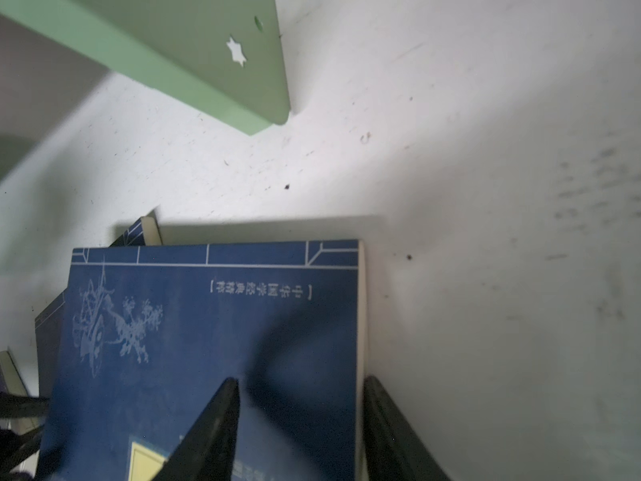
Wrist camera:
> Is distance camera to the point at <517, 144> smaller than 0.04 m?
No.
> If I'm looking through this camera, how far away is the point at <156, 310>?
12.4 cm.
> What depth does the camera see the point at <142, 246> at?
13.6 cm.
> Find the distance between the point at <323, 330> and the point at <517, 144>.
7.8 cm.
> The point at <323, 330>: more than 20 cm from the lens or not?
No.
